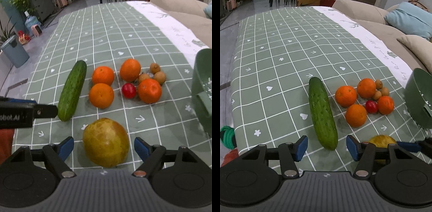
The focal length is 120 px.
the mango at (106, 142) z distance from camera: 13.7 centimetres
camera depth of pixel (45, 46): 42.9 centimetres
distance from camera to pixel (203, 98): 11.5 centimetres
depth to pixel (147, 17): 42.4 centimetres
depth at pixel (31, 68): 114.3 centimetres
distance camera to pixel (183, 25): 36.6 centimetres
front-most of pixel (148, 135), pixel (162, 57): pixel (148, 135)
